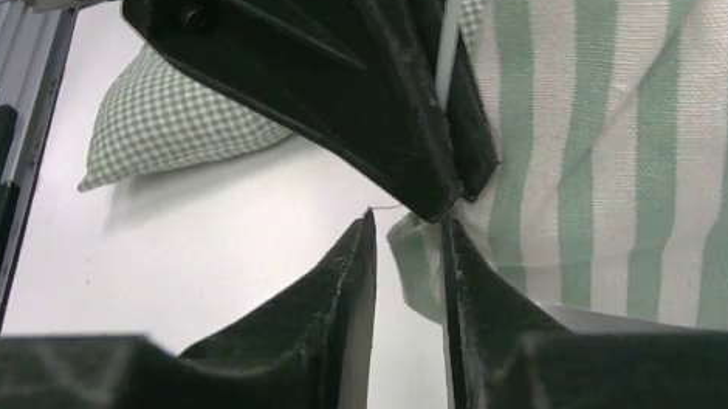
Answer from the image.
Distance from the claw tips to the fabric at (668, 188) is estimated at 2.4 inches.
